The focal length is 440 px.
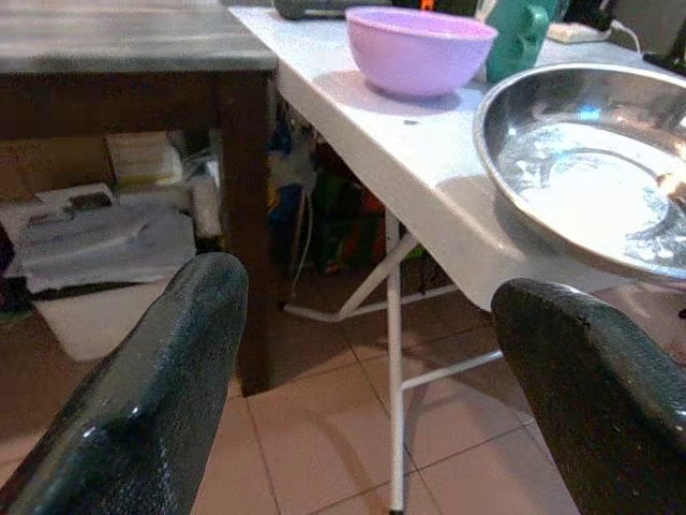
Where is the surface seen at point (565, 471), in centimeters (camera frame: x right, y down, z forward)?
(3.8, 3.8, 7.6)

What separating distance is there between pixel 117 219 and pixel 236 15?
517 mm

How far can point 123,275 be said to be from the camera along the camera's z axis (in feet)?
2.87

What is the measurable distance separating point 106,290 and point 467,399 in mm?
822

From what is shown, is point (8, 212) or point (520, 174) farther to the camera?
point (8, 212)

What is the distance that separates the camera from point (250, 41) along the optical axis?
549 mm

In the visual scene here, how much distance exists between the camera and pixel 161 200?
103.7 centimetres

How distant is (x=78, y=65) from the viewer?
0.44 metres

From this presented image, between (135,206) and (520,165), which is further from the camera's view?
(135,206)

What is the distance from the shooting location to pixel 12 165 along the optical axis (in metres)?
0.89

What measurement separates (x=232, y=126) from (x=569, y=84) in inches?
16.06

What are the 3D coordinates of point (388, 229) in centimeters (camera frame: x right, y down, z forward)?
(7.2, -4.9, 81.0)

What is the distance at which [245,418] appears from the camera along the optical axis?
0.91 m

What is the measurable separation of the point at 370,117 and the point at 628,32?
0.81 m

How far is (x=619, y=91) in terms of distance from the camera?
0.889ft

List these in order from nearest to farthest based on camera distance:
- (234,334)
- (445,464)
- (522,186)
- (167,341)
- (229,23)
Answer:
(167,341), (234,334), (522,186), (229,23), (445,464)

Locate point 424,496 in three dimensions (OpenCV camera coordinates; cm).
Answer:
(14.6, 46.7, 84.0)

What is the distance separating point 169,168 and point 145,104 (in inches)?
24.94

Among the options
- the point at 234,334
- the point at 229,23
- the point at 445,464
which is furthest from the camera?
the point at 445,464

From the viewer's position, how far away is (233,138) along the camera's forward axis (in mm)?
569

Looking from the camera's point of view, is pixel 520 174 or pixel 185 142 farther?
pixel 185 142

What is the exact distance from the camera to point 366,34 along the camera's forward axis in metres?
0.38

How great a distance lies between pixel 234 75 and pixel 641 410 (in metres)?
0.54
